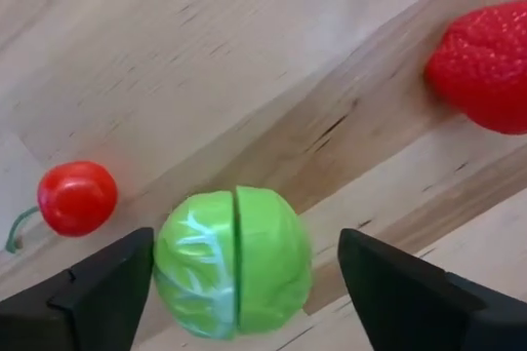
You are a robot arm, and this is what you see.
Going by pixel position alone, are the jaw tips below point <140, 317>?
no
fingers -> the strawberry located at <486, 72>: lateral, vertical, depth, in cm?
right by 7 / up by 5 / forward by 1
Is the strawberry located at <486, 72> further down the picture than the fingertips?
no
